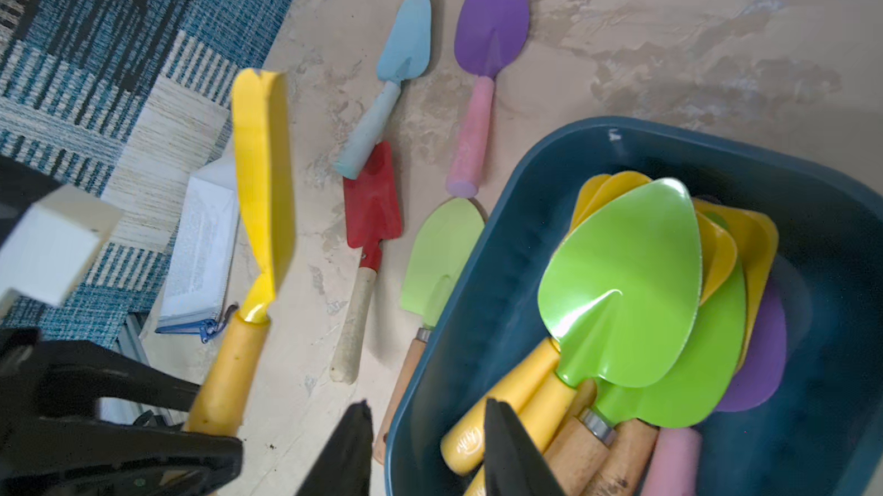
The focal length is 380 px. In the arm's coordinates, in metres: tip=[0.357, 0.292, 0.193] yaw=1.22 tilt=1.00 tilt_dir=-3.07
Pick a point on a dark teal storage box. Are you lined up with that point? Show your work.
Dark teal storage box: pixel (853, 285)
Going straight down, the gripper lands at: (564, 407)
Gap right in the image: about 0.127 m
Gap up in the image: about 0.048 m
Image right, in the arm's axes = (cos(yaw), sin(yaw)) = (cos(1.22), sin(1.22)) = (0.344, 0.939)
Image up, in the arm's axes = (-sin(yaw), cos(yaw)) = (-0.939, 0.344)
Move = gap right * image right + gap up * image up = 0.127 * (0.344, 0.939) + 0.048 * (-0.939, 0.344) = (-0.001, 0.136) m
Goal = tip + move = (0.357, 0.292) + (-0.001, 0.136) = (0.356, 0.428) m
Distance to move = sqrt((-0.001)^2 + 0.136^2) = 0.136 m
Lined up (within 0.02 m)? 0.136 >= 0.02, so no
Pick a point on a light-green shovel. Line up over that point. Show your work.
Light-green shovel: pixel (444, 251)
Going straight down, the gripper lands at: (564, 407)
Gap right in the image: about -0.090 m
Gap up in the image: about 0.104 m
Image right, in the arm's axes = (cos(yaw), sin(yaw)) = (cos(1.22), sin(1.22)) = (0.344, 0.939)
Image up, in the arm's axes = (-sin(yaw), cos(yaw)) = (-0.939, 0.344)
Move = gap right * image right + gap up * image up = -0.090 * (0.344, 0.939) + 0.104 * (-0.939, 0.344) = (-0.129, -0.049) m
Goal = tip + move = (0.357, 0.292) + (-0.129, -0.049) = (0.228, 0.243) m
Distance to move = sqrt((-0.129)^2 + (-0.049)^2) = 0.138 m
Already lined up (within 0.02 m)? 0.138 >= 0.02, so no
